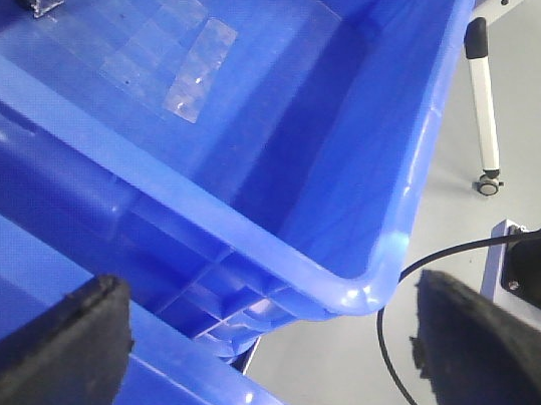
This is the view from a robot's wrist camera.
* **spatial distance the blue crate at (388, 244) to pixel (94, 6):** 32 cm.
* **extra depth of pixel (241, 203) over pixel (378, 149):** 9 cm.
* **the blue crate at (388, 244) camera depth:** 22 cm.
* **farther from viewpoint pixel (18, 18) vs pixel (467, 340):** Pixel (18, 18).
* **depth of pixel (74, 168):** 19 cm.
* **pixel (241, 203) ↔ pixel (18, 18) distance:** 21 cm.
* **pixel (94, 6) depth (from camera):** 40 cm.
